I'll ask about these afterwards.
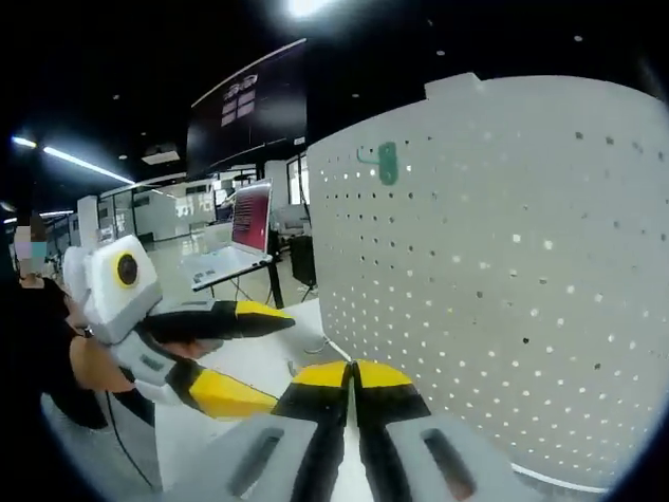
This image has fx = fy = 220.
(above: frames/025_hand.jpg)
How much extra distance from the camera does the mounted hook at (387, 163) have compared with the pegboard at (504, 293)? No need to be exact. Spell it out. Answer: eight centimetres
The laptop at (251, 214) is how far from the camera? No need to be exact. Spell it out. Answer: seventy-two centimetres
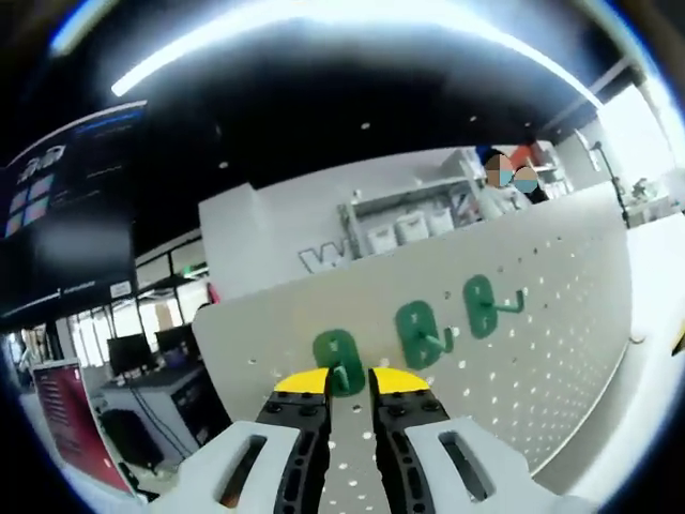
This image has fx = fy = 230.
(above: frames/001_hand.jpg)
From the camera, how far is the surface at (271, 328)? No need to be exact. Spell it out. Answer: twelve centimetres
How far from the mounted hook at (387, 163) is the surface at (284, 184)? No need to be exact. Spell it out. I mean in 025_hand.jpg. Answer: five hundred ninety-seven centimetres
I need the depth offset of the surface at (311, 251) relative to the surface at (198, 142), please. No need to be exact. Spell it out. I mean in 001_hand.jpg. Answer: ninety-six centimetres
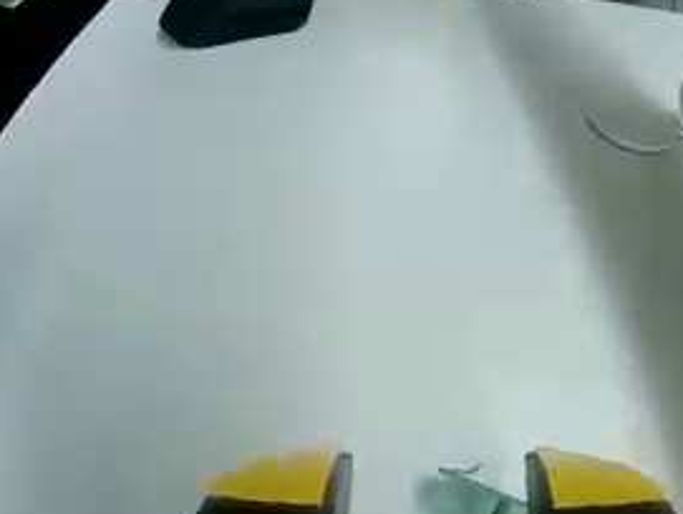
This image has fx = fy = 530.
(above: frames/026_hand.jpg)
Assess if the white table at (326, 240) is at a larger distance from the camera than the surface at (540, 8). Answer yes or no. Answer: no
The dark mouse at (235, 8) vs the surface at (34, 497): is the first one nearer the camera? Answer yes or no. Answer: no
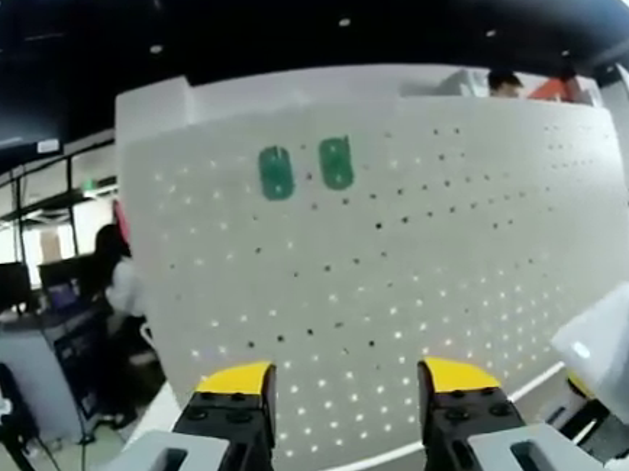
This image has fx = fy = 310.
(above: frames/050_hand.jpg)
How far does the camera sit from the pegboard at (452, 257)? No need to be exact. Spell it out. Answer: twenty-seven centimetres
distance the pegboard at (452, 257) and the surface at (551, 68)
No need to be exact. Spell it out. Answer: four hundred sixty centimetres
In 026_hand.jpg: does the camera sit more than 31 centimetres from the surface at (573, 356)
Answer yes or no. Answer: no
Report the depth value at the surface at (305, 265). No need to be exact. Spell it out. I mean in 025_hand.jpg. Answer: two hundred fifty-nine centimetres
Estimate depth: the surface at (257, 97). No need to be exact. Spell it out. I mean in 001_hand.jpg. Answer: one hundred forty-five centimetres
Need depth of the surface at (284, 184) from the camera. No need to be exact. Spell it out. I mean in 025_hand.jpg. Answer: five hundred seventy-six centimetres
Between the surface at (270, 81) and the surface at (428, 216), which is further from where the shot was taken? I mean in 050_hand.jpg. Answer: the surface at (270, 81)
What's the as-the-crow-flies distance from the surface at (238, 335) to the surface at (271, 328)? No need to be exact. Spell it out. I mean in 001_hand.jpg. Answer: two centimetres
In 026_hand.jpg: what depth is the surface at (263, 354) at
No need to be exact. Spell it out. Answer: seventeen centimetres
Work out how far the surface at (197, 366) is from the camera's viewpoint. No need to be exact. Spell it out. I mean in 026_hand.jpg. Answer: sixteen centimetres
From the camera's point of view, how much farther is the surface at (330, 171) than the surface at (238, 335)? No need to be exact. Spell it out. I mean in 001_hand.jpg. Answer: two hundred fifty-eight centimetres
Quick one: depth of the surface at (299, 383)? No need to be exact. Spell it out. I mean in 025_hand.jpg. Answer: eight centimetres
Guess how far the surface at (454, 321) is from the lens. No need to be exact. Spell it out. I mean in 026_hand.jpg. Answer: seventeen centimetres
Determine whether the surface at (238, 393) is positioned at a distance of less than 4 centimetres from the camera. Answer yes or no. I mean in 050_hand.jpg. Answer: no
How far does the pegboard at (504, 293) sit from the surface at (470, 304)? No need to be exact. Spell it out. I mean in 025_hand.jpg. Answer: three centimetres
